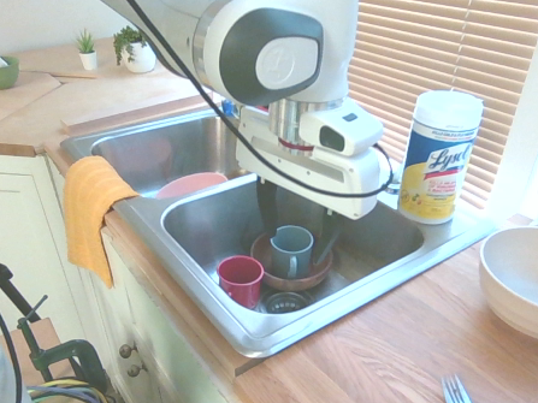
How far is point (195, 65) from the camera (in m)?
0.435
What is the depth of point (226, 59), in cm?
39.6
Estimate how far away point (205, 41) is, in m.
0.406
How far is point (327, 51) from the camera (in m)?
0.452
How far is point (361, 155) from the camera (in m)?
0.491
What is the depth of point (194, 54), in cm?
42.6
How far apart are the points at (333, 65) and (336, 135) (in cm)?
6.7
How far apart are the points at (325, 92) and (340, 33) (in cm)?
5.6
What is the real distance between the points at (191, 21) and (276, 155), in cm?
19.0
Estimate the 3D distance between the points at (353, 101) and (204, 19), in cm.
19.0
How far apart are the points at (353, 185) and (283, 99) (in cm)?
11.8
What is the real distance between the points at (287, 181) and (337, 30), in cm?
18.2
